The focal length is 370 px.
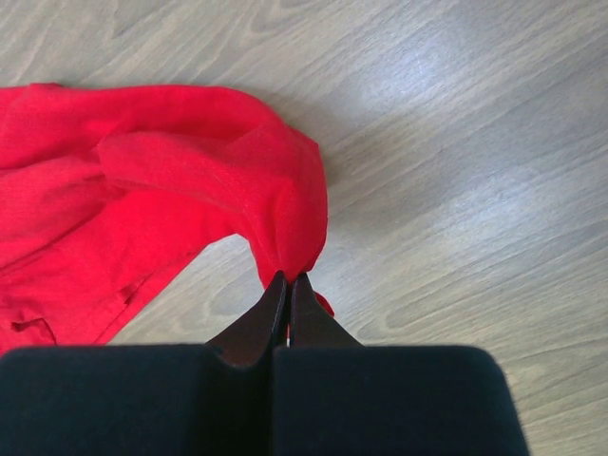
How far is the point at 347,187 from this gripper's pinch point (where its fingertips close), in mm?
113

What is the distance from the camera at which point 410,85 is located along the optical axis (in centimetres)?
22.1

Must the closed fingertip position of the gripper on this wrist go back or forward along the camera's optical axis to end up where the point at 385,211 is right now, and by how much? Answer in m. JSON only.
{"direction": "forward", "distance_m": 0.096}

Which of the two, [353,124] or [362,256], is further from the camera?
[362,256]

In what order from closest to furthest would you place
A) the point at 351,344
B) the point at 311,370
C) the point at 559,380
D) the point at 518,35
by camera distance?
1. the point at 311,370
2. the point at 351,344
3. the point at 518,35
4. the point at 559,380

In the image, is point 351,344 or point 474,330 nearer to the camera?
point 351,344

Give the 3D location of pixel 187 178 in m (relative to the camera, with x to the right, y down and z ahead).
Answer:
(-0.080, -0.035, 0.249)

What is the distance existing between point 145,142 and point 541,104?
242 mm

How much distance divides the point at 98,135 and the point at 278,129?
13.8cm

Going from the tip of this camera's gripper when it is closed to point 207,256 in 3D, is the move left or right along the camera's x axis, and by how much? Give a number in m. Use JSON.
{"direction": "left", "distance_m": 0.069}

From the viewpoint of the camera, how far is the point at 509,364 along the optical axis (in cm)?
25.6

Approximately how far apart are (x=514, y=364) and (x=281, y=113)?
23.3 centimetres

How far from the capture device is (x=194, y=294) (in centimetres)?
29.6

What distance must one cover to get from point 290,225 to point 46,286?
0.271 m

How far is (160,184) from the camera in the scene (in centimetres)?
26.3

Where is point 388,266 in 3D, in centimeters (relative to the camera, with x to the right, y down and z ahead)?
(5.6, 2.5, 25.5)

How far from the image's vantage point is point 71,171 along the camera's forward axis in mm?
264

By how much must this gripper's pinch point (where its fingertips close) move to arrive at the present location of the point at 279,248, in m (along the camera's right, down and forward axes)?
(-0.005, -0.012, 0.003)

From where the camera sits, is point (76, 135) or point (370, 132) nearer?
point (370, 132)

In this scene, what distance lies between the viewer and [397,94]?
0.223 metres

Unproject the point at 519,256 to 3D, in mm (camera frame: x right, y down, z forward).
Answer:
(135, 16, 235)

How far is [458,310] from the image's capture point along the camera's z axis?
253 millimetres

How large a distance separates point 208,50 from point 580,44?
215 millimetres

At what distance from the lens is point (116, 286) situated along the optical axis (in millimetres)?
300

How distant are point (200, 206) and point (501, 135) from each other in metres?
0.200

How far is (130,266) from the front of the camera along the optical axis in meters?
0.292

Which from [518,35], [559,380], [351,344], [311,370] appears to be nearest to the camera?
[311,370]
